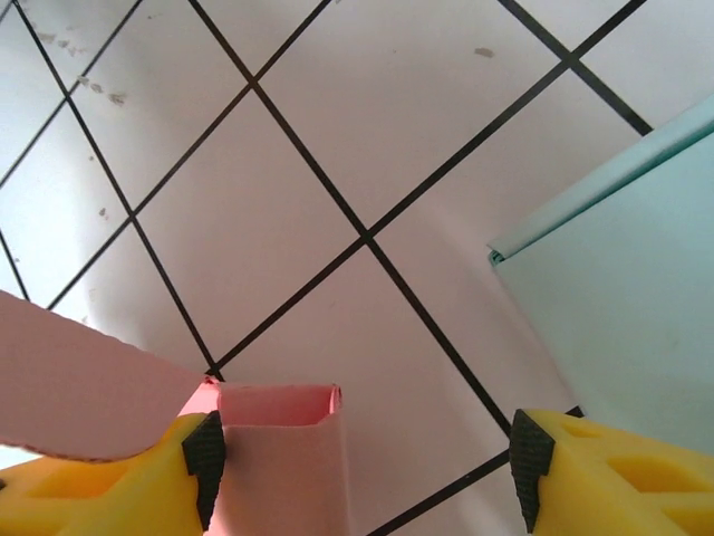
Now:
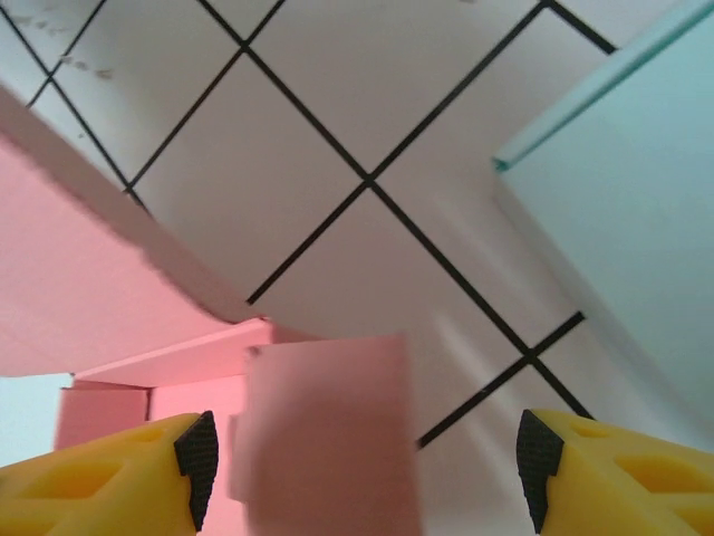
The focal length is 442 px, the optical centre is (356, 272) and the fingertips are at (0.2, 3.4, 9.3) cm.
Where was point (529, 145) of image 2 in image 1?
[526, 239]
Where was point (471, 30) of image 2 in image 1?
[489, 84]
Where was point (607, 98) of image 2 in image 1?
[617, 197]
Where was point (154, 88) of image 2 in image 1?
[163, 117]
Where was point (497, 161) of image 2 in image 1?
[492, 249]
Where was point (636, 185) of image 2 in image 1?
[642, 299]
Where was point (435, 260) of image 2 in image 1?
[428, 331]
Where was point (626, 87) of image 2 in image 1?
[641, 186]
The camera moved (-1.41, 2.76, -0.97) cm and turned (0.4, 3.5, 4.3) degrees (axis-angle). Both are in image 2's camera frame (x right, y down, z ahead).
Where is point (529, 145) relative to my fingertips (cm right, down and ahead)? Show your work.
Match in image 1: (526, 239)
Lens distortion: small
With the camera's turn undone = (526, 239) rotated by (-0.4, -3.5, -4.3) degrees = (493, 231)
Shift in y = 231 - 145 = 86 px
Pixels from centre = 231 - 272 = -41 px
Depth = (focal length × move down - pixels from centre × move ahead) / shift = (442 × 2.76 - (-41) × (-0.97)) / 86 = (1219.92 - 39.77) / 86 = 1180.15 / 86 = 13.7 cm
Right of the camera = (x - centre x) × depth / focal length = (529 - 356) × 13.7 / 442 = 5.4 cm
Down from the camera = (y - centre y) × depth / focal length = (145 - 272) × 13.7 / 442 = -3.9 cm
From the fingertips = (right, down, depth) - fingertips = (5.4, -3.9, 13.7) - (0.2, 3.4, 9.3) = (5.2, -7.3, 4.4) cm
Between the fingers? no
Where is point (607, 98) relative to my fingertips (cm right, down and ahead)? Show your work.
Match in image 1: (617, 197)
Lens distortion: small
With the camera's turn undone = (617, 197) rotated by (-0.4, -3.5, -4.3) degrees = (576, 185)
Shift in y = 185 - 98 = 87 px
Pixels from centre = 185 - 272 = -87 px
Depth = (focal length × move down - pixels from centre × move ahead) / shift = (442 × 2.76 - (-87) × (-0.97)) / 87 = (1219.92 - 84.39) / 87 = 1135.53 / 87 = 13.1 cm
Right of the camera = (x - centre x) × depth / focal length = (607 - 356) × 13.1 / 442 = 7.4 cm
Down from the camera = (y - centre y) × depth / focal length = (98 - 272) × 13.1 / 442 = -5.2 cm
From the fingertips = (right, down, depth) - fingertips = (7.4, -5.2, 13.1) - (0.2, 3.4, 9.3) = (7.2, -8.6, 3.8) cm
Between the fingers? no
